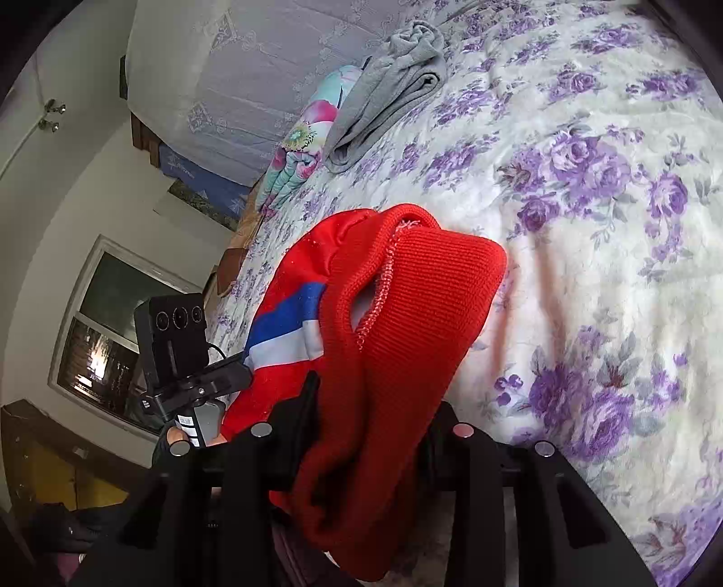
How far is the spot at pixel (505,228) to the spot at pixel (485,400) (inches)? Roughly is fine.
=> They're about 3 in apart.
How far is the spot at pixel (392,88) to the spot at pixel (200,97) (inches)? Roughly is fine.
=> They're about 41 in apart.
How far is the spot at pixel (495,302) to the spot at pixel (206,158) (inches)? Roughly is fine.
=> They're about 60 in apart.
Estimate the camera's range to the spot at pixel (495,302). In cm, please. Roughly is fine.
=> That's 10 cm.
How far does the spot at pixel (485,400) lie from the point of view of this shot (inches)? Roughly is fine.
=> About 3 in.
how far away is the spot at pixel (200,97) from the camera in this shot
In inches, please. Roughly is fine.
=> It's about 30 in away.
